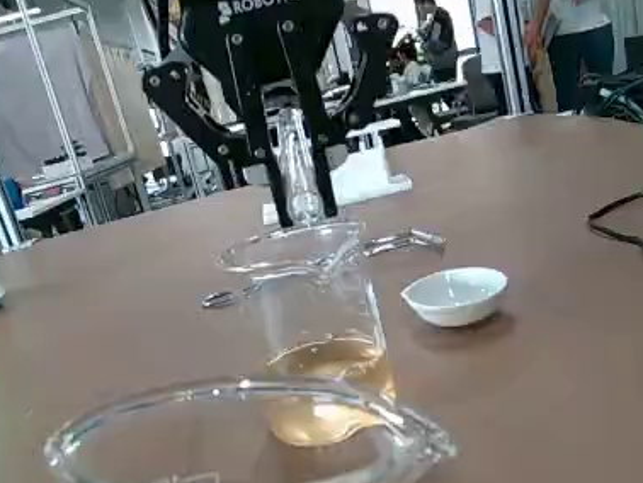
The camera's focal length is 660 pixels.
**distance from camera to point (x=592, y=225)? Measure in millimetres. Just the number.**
571

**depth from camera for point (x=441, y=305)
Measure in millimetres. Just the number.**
439

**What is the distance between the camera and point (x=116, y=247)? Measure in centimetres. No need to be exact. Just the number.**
108

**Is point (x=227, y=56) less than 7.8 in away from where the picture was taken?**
No

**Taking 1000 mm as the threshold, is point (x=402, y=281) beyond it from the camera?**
No

